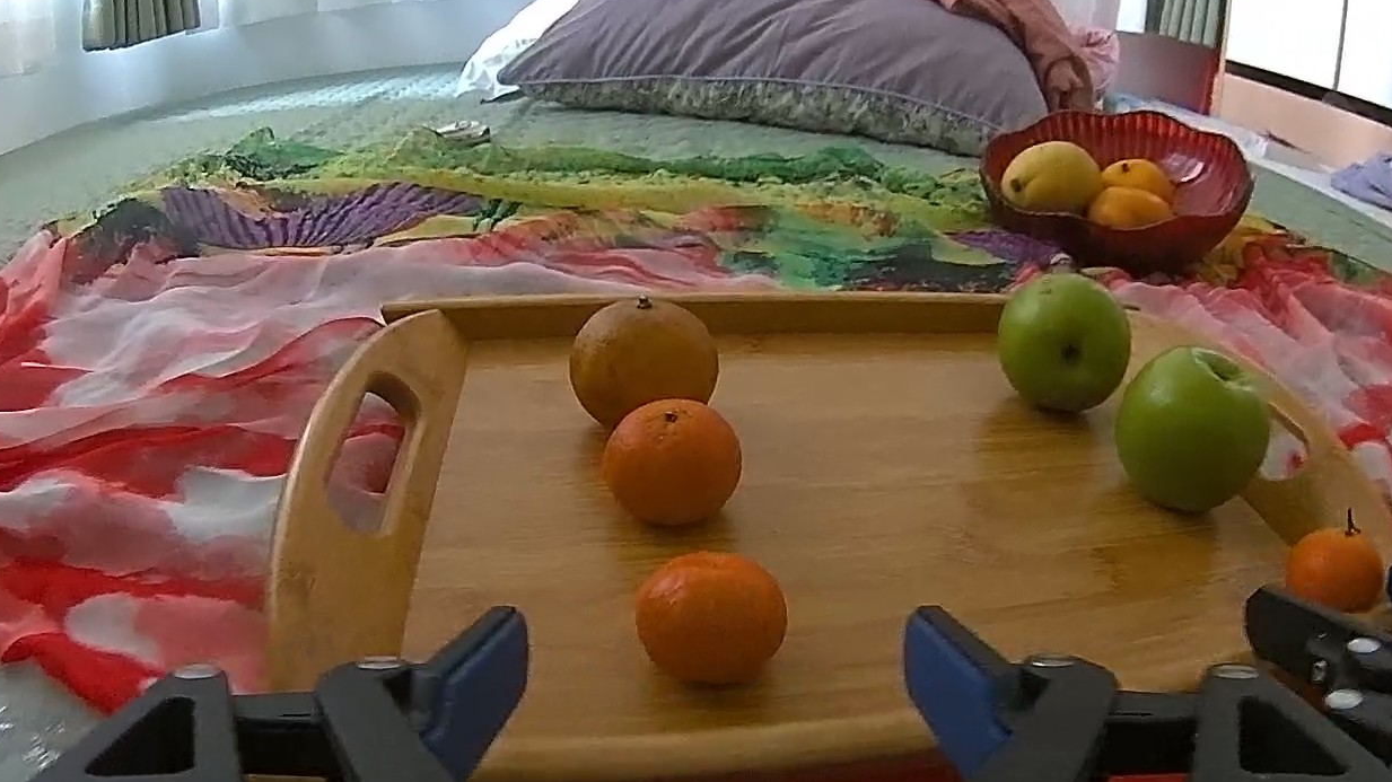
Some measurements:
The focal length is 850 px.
Planning a pinch grasp on the orange seen at <710, 613>: how wide is it? A rough figure will do. 0.04 meters
Camera-wise, the wooden tray seen at <904, 481> or the orange seen at <710, 613>, which is closer? the orange
Please tell me the depth of the pillow seen at <735, 27> as seen from the camera. A rough figure will do. 0.91 meters
What is the Euclidean distance between the red bowl seen at <1211, 181> and the wooden tray seen at <904, 481>? A rough figure will do. 0.46 meters
